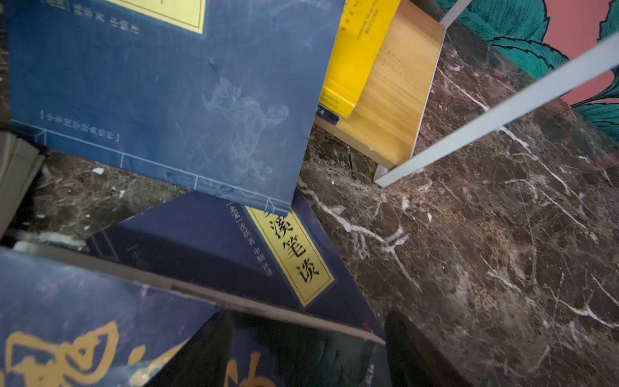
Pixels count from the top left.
In relation to the yellow label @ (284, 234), is the blue book @ (175, 90) right or left in the image?
[A] right [B] left
Answer:
[B] left
Is the blue book @ (175, 90) on the right-hand or left-hand side of the yellow book @ (368, 15) in this picture?
[A] left [B] right
Answer:
[A] left
In the picture, do the jaws of the gripper sit to the left or to the right of the navy book @ (254, 254)?
[A] right [B] left
Answer:
[A] right
